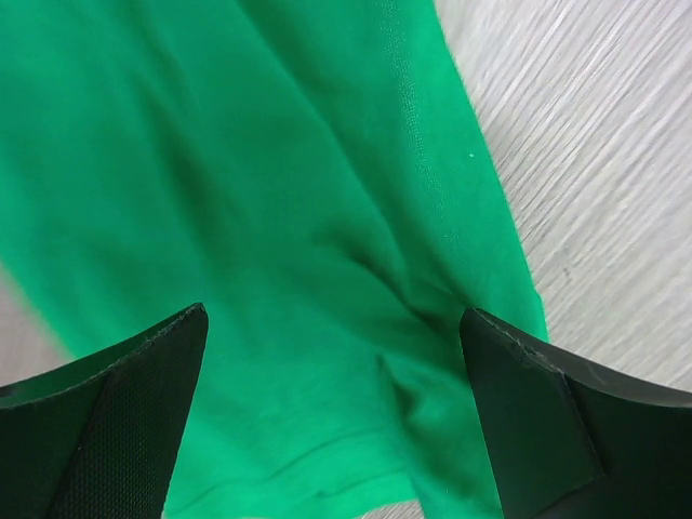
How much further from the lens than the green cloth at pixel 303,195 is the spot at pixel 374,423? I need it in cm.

Along the optical axis, the spot at pixel 374,423 is offset behind the green cloth at pixel 303,195 by 4.2cm.

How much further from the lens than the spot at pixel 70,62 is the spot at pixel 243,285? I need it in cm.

Along the optical axis, the spot at pixel 243,285 is offset behind the spot at pixel 70,62 by 3.3cm.

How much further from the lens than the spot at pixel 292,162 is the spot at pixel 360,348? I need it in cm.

Along the optical axis, the spot at pixel 360,348 is offset behind the spot at pixel 292,162 by 2.7cm.

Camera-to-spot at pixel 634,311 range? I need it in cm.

The estimated depth of the spot at pixel 634,311 from the camera is 16.5cm.

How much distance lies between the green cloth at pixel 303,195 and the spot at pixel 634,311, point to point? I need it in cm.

Straight-line distance, the green cloth at pixel 303,195 to the spot at pixel 634,311: 13.6cm.

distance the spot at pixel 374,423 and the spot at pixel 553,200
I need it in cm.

As the crow flies, the spot at pixel 374,423 to the spot at pixel 553,200 is 11.7cm.

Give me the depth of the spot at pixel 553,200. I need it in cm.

The depth of the spot at pixel 553,200 is 14.6cm.

